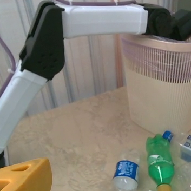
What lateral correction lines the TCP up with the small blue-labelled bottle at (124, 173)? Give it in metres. 0.002 m right.
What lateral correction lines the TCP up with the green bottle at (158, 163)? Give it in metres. 0.079 m right.
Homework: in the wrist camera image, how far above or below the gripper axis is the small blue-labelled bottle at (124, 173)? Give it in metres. 0.300 m down.
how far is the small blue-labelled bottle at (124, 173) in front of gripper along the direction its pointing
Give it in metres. 0.269 m.
